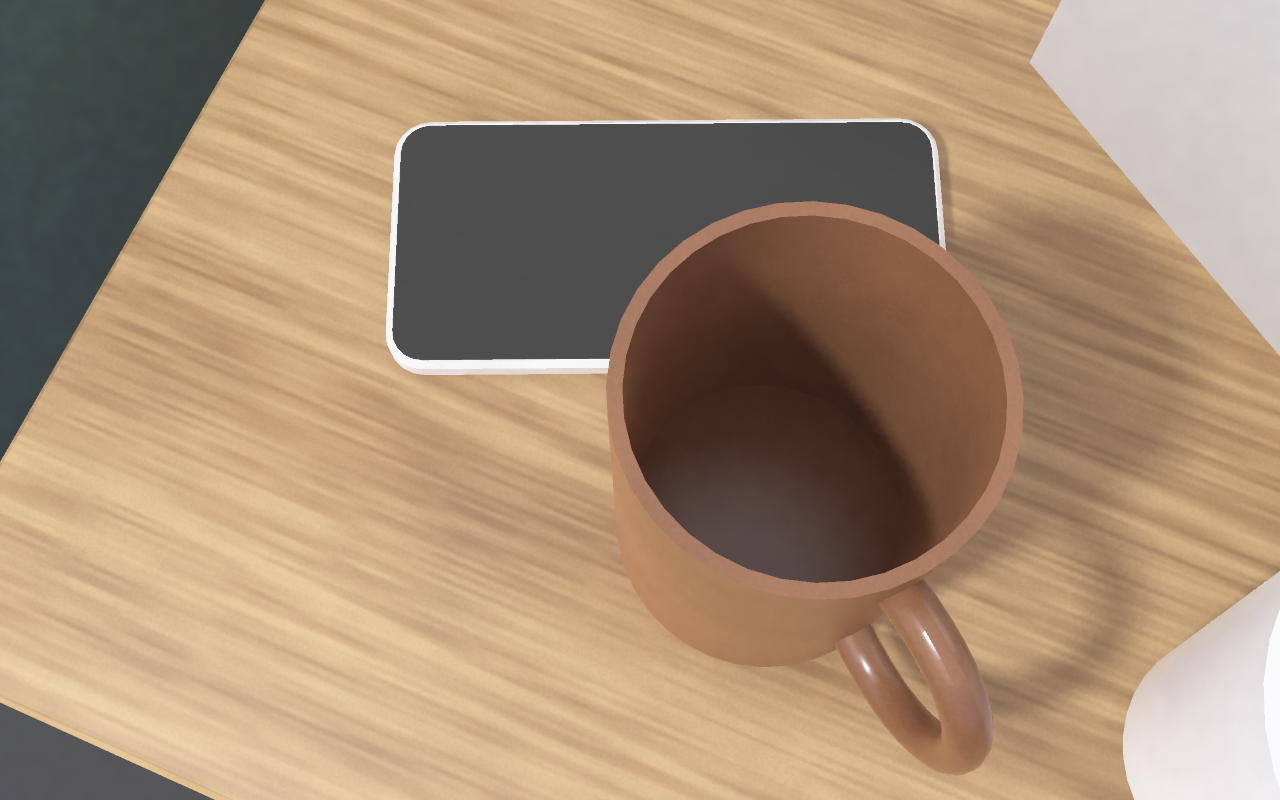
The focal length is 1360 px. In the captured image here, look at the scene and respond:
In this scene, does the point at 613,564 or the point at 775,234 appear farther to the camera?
the point at 613,564

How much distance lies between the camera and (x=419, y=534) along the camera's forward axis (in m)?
0.36

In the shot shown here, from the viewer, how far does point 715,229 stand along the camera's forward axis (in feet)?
0.86

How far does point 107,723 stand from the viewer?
0.34 metres

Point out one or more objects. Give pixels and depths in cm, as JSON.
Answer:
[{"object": "mug", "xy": [815, 452], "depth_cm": 35.9}]

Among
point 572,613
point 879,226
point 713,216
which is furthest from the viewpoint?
point 713,216

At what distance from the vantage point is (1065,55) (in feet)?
1.25

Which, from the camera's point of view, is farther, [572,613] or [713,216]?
[713,216]

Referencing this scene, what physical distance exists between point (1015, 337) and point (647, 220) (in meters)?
0.11

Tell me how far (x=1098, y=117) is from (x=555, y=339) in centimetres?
16.5

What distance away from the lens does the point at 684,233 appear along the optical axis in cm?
37.3

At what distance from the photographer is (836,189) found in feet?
1.24

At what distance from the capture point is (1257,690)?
0.785ft

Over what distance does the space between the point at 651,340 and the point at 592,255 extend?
0.310 ft

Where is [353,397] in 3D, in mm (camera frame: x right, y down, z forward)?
(-77, -1, 368)

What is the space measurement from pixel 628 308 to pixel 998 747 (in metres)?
0.16

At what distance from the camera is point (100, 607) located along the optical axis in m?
0.35

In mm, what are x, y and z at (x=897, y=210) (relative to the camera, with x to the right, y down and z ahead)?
(71, -52, 375)
